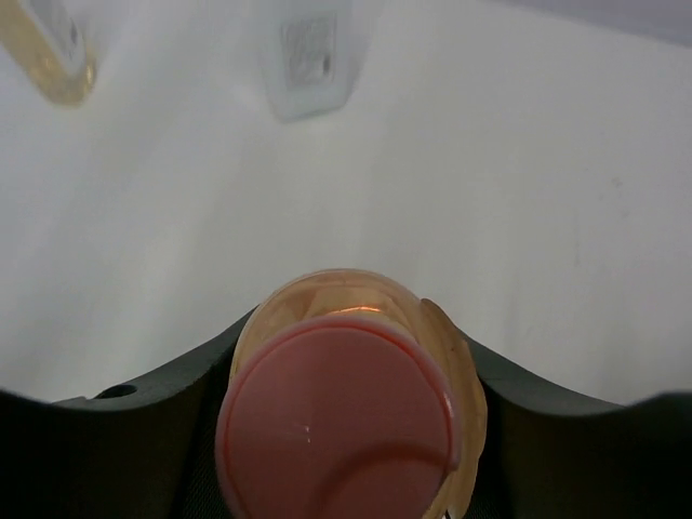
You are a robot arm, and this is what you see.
<question>How far is pixel [363, 440] to pixel [558, 66], in centimetres?</question>
<answer>Roughly 53.1 centimeters.</answer>
<question>Length of the straight line joining pixel [611, 455] and pixel [575, 202], in centimetres?</question>
<answer>Close to 42.7 centimeters.</answer>
<question>Along the viewing direction, how far away is pixel [611, 455], in centimetres?</question>
<answer>About 4.5 centimeters.</answer>
<question>Okay, how far behind pixel [575, 202] does pixel [558, 66] sit, in centimetres?</question>
<answer>Looks like 6.7 centimeters.</answer>
<question>Next: pixel [569, 347] or pixel [363, 440], which is closer to the camera?</question>
<answer>Should be pixel [363, 440].</answer>
<question>Could you estimate how far pixel [280, 70] is from the camera, in centimetres?</question>
<answer>The camera is 37.1 centimeters from pixel [280, 70].</answer>
<question>distance camera pixel [586, 207]
[centimetres]</question>
<answer>The depth is 41.5 centimeters.</answer>
